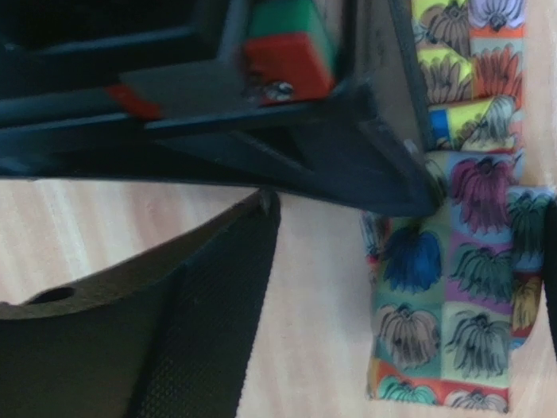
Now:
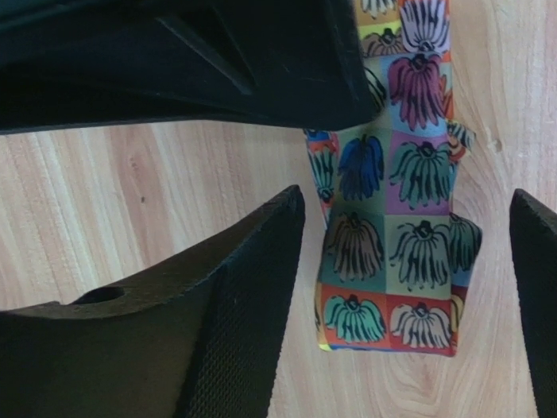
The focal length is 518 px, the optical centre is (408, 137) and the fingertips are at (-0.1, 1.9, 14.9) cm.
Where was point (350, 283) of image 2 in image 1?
[403, 371]
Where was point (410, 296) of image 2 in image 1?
[465, 382]
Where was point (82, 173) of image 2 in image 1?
[95, 220]
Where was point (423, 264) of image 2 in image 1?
[480, 353]
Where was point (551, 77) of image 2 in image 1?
out of view
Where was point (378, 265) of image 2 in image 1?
[434, 351]
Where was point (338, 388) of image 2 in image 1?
out of view
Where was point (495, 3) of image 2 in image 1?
out of view
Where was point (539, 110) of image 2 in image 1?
out of view
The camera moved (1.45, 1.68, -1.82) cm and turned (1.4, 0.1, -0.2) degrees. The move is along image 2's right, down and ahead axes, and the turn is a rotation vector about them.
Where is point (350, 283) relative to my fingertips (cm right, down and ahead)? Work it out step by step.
Match in image 1: (403, 371)
Lens distortion: small
With the camera's turn undone = (403, 371) rotated by (-1.4, -0.1, 0.2) degrees = (401, 386)
Disparity in y = 386 - 283 = 103 px
Pixels from centre = 386 - 137 = 249 px
Depth = (focal length * move down - pixels from centre * move ahead) / disparity = (518 * 1.68 - 249 * (-1.82)) / 103 = (870.24 - (-453.18)) / 103 = 1323.42 / 103 = 12.8 cm
Right of the camera = (x - centre x) * depth / focal length = (350 - 408) * 12.8 / 518 = -1.4 cm
Down from the camera = (y - centre y) * depth / focal length = (283 - 137) * 12.8 / 518 = 3.6 cm
Offset = (right, down, depth) - fingertips = (-1.4, 3.6, 12.8) - (-0.1, 1.9, 14.9) = (-1.3, 1.7, -2.1) cm
Between the fingers? maybe
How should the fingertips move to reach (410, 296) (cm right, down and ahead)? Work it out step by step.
Match in image 1: (465, 382)
Lens distortion: small
With the camera's turn undone = (465, 382) rotated by (-1.4, -0.1, 0.2) degrees = (464, 398)
Disparity in y = 398 - 296 = 102 px
Pixels from centre = 398 - 137 = 261 px
Depth = (focal length * move down - pixels from centre * move ahead) / disparity = (518 * 1.68 - 261 * (-1.82)) / 102 = (870.24 - (-475.02)) / 102 = 1345.26 / 102 = 13.2 cm
Right of the camera = (x - centre x) * depth / focal length = (410 - 408) * 13.2 / 518 = 0.1 cm
Down from the camera = (y - centre y) * depth / focal length = (296 - 137) * 13.2 / 518 = 4.1 cm
Offset = (right, down, depth) - fingertips = (0.1, 4.1, 13.2) - (-0.1, 1.9, 14.9) = (0.2, 2.2, -1.7) cm
Between the fingers? maybe
